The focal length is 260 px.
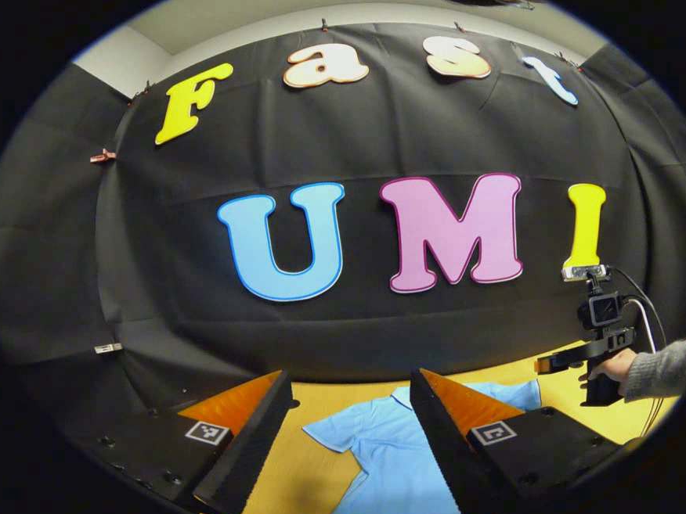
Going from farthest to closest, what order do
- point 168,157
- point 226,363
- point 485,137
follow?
point 226,363 > point 168,157 > point 485,137

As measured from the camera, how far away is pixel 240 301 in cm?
59.9

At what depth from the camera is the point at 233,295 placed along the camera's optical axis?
1.952ft

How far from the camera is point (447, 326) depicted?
0.579 meters

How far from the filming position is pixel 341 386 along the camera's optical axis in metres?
0.669

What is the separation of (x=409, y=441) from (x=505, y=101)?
3.116 feet

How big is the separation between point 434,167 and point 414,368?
0.600 meters

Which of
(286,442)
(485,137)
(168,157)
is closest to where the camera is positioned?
(286,442)

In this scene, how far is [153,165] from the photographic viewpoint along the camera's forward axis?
54.2 cm

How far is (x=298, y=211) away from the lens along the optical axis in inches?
21.62

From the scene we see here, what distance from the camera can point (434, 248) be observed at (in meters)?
0.535

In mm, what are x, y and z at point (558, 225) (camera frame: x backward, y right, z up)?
(-478, 571, 98)

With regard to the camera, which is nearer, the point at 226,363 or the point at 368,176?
the point at 368,176

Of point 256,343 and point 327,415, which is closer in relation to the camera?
point 327,415

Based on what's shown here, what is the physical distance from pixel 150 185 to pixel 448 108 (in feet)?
2.796

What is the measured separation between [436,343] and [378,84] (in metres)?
0.784

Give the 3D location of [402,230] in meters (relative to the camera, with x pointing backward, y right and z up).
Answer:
(-0.535, 0.129, 0.067)

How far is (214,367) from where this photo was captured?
2.150 feet

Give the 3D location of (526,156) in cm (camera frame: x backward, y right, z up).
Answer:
(-45.4, 45.6, 29.1)

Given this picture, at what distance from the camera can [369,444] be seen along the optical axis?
39.0cm

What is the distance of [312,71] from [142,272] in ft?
2.660

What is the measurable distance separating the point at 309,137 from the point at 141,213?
21.98 inches

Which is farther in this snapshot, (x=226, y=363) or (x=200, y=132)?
(x=226, y=363)
